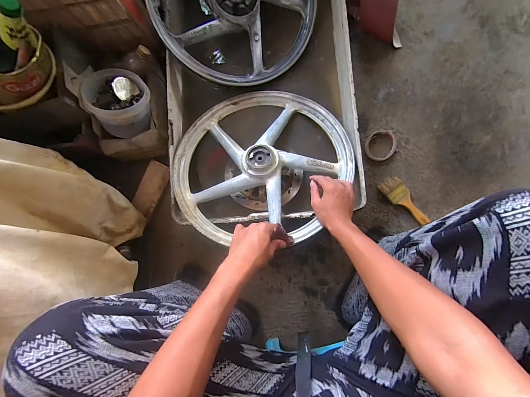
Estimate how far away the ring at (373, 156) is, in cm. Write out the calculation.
Edge pixels: (364, 145), (397, 145)
True span: about 9.2 cm
Span in the image = 397 - 364 = 33 px
Focal length: about 230 px
Distance from the camera = focal length * true span / span in the image = 230 * 9.2 / 33 = 64.1 cm
